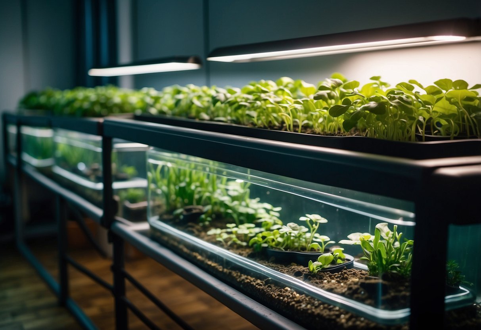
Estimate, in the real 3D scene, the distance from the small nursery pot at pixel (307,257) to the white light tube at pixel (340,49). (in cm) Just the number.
35.4

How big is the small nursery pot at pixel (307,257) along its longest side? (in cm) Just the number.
12.6

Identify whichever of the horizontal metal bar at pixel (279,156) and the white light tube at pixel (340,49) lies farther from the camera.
white light tube

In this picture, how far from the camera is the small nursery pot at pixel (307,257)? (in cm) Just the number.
95.6

